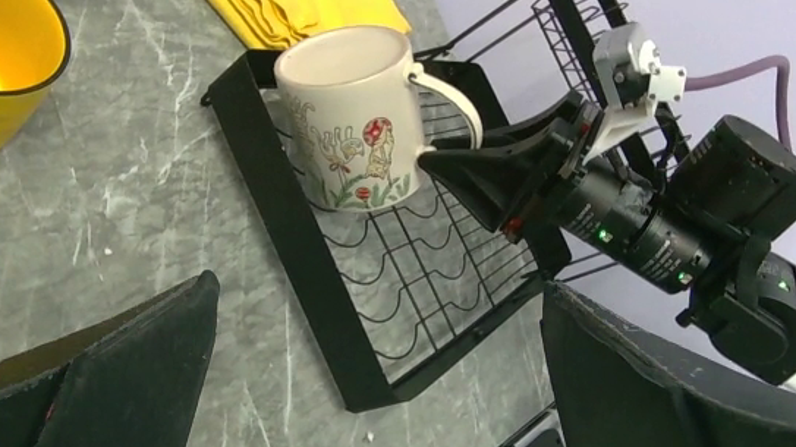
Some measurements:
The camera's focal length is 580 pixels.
Q: In the camera view, does sliding the handle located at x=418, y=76 away from the yellow mug mean moving it left or right? Format: JSON
A: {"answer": "right"}
Q: Is the gripper's horizontal pixel coordinate larger or smaller than the yellow mug's, when x is measured from the left edge of the camera image? Format: JSON
A: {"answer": "larger"}
